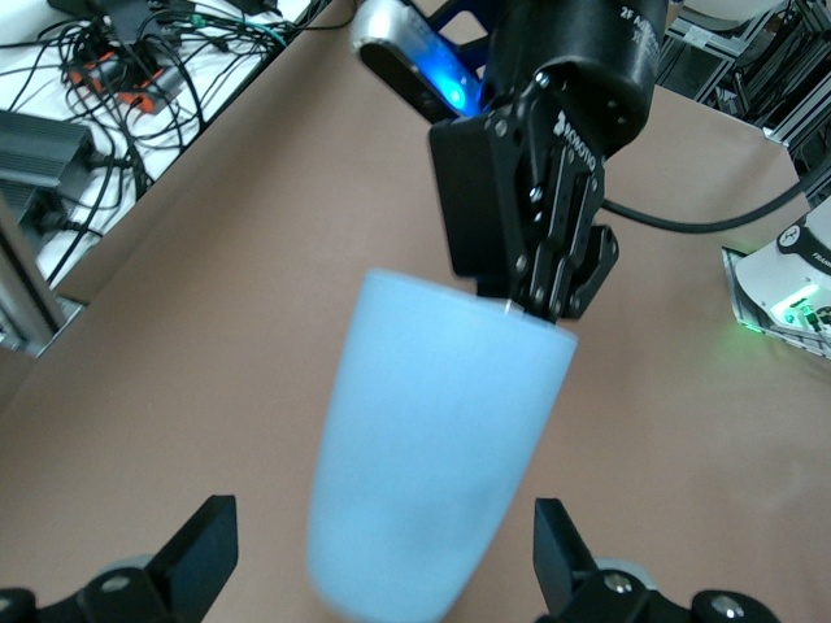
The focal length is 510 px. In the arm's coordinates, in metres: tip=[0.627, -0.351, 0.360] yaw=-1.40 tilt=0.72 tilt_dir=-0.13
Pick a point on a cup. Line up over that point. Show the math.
Cup: pixel (435, 482)
Where the gripper would land: (386, 509)
Offset right in the image ≈ 0.013 m
Offset up in the image ≈ 0.007 m
Image right, in the arm's axes = (cos(yaw), sin(yaw)) = (cos(-1.40), sin(-1.40)) = (0.170, -0.985)
Image up, in the arm's axes = (-sin(yaw), cos(yaw)) = (0.985, 0.170)
Move = offset right × image right + offset up × image up = 0.013 × (0.170, -0.985) + 0.007 × (0.985, 0.170) = (0.009, -0.012) m
Target = tip + move = (0.627, -0.351) + (0.009, -0.012) = (0.636, -0.363) m
Distance to move = √(0.009² + (-0.012)²) = 0.015 m
Lined up already (within 0.02 m)? 0.015 < 0.02, so yes
